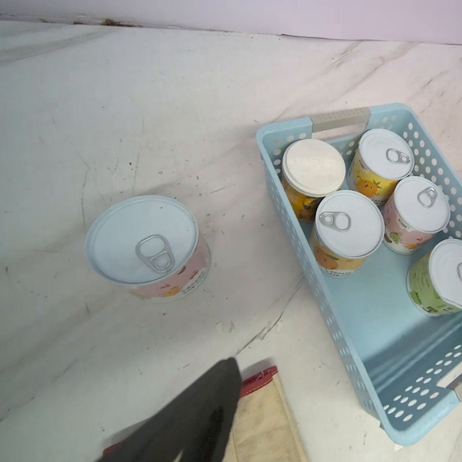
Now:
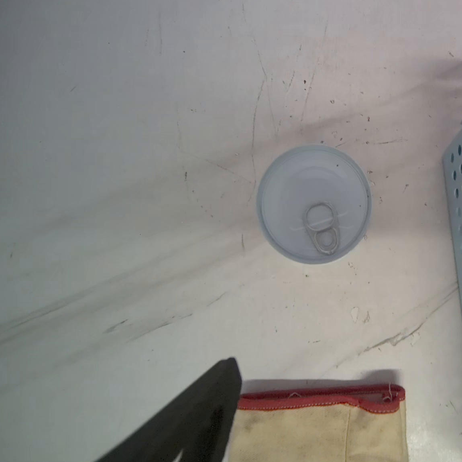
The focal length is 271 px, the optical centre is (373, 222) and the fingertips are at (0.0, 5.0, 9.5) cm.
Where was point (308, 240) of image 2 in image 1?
[145, 266]
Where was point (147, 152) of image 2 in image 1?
out of view
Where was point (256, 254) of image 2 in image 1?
[105, 313]
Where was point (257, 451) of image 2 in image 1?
out of view
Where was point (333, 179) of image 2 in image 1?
[158, 218]
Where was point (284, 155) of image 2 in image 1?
[106, 213]
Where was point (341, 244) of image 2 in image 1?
[176, 261]
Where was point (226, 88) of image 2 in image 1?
[45, 184]
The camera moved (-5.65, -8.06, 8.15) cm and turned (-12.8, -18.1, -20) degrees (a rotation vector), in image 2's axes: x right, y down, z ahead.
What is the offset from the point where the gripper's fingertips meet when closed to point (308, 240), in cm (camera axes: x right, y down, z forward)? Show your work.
Same point in image 1: (145, 266)
Lens distortion: small
Without the rotation = (145, 266) rotated by (12.8, 18.1, 20) degrees = (269, 149)
Parallax in y = 149 − 240 = -91 px
Pixels from centre = 149 − 222 = -73 px
Depth = (focal length × move down − pixels from centre × move ahead) ÷ parallax = (271 × (-8.06) − (-73) × 8.15) ÷ (-91) = (-2184.26 − (-594.95)) ÷ (-91) = -1589.31 ÷ (-91) = 17.5 cm
Right of the camera = (x − centre x) × depth ÷ focal length = (308 − 373) × 17.5 ÷ 271 = -4.2 cm
Down from the camera = (y − centre y) × depth ÷ focal length = (240 − 222) × 17.5 ÷ 271 = 1.2 cm
Offset = (right, down, depth) − fingertips = (-4.2, 1.2, 17.5) − (0.0, 5.0, 9.5) = (-4.2, -3.8, 8.0) cm
Would the fingertips close on that exact spot? no
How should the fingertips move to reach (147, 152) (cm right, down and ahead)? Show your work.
Same point in image 1: out of view, so can't triangulate
Estimated depth ≈ 22.5 cm
Right of the camera ≈ -18.7 cm
Down from the camera ≈ -5.5 cm
Offset = (right, down, depth) − fingertips = (-18.7, -5.5, 22.5) − (0.0, 5.0, 9.5) = (-18.7, -10.5, 13.0) cm
Would the fingertips close on that exact spot? no
